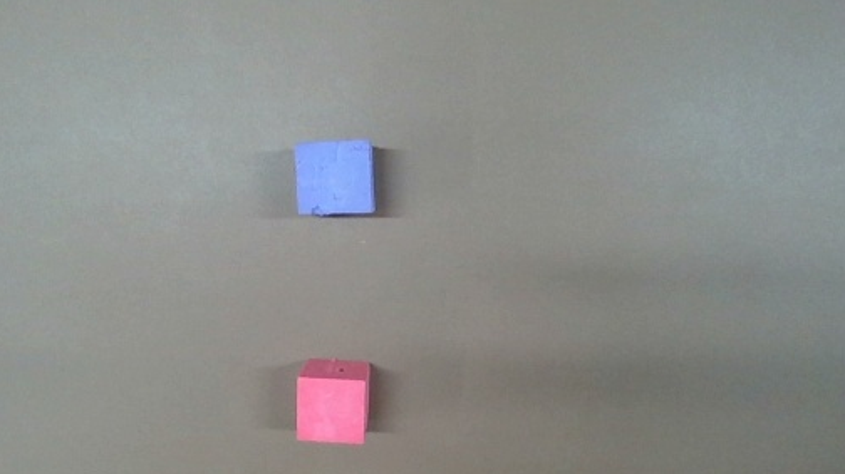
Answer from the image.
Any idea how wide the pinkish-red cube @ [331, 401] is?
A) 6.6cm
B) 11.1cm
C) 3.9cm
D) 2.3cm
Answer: A
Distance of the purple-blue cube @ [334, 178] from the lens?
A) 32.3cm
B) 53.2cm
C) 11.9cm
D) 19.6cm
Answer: B
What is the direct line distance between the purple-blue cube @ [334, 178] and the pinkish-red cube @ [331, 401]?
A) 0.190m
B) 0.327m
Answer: A
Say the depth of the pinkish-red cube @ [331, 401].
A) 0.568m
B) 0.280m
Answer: A
